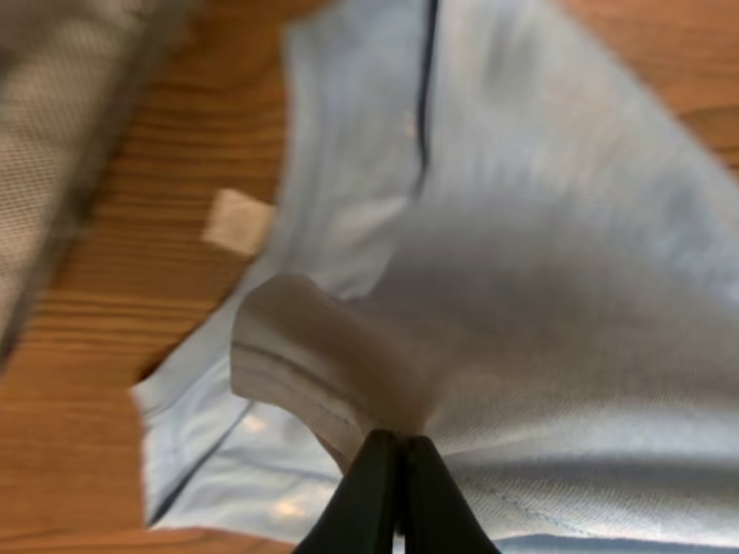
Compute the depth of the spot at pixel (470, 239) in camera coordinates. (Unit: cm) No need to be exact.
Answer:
24 cm
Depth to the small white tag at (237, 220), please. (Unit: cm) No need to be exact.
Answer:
23 cm
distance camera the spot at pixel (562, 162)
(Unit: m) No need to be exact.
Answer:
0.22 m
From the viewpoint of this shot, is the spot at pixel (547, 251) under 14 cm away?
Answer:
nope
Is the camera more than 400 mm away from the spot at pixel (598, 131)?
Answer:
nope
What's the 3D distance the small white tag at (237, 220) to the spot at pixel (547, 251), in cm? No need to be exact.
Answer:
15 cm
